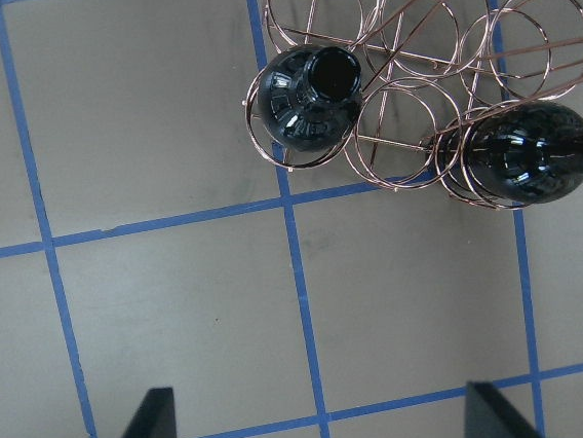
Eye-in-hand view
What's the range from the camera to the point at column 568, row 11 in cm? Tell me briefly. 48.3 cm from the camera.
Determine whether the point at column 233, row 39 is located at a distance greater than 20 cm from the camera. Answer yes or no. yes
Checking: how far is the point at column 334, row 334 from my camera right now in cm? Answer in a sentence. That's 50.6 cm.
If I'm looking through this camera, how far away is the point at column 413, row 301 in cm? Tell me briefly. Looks like 50.8 cm.
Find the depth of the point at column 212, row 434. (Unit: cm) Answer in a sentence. The camera is 51.0 cm from the point at column 212, row 434.
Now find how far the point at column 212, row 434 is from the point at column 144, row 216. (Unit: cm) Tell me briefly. About 24.4 cm.
